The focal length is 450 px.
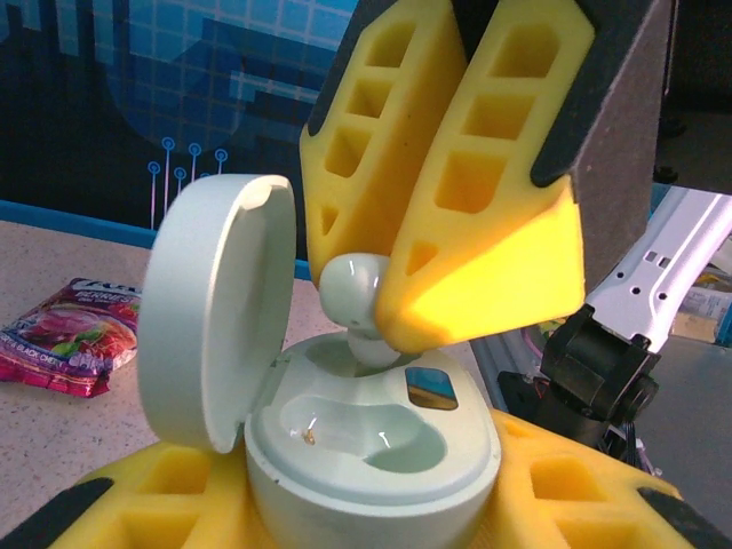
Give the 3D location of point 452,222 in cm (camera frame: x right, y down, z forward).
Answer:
(1.4, -0.8, 7.0)

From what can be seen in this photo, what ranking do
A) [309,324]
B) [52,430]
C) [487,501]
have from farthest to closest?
1. [309,324]
2. [52,430]
3. [487,501]

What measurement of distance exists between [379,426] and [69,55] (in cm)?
69.1

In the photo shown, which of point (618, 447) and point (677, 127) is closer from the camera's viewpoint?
point (677, 127)

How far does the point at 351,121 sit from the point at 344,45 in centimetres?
2.2

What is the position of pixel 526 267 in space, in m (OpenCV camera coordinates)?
(0.025, -0.001, 0.070)

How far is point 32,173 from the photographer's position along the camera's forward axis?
0.633 meters

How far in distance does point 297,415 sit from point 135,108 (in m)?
0.650

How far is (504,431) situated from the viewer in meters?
0.073

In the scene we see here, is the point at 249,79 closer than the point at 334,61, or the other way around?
the point at 334,61

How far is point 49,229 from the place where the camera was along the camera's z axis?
65.3 centimetres

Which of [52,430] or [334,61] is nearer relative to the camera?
[334,61]

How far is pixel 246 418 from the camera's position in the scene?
0.069 m

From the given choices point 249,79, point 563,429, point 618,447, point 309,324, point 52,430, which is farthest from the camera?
point 249,79

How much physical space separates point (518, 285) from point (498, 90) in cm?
3.2

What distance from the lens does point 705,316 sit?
0.735 m

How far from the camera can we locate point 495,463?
0.062m

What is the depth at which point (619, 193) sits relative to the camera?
7.6 cm

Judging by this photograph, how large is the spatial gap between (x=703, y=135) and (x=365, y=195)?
0.081m

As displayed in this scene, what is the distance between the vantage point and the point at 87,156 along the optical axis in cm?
62.2

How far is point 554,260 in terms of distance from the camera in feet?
0.230

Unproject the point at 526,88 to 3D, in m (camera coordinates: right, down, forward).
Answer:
(0.025, -0.029, 0.069)

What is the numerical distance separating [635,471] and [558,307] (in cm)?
2.8
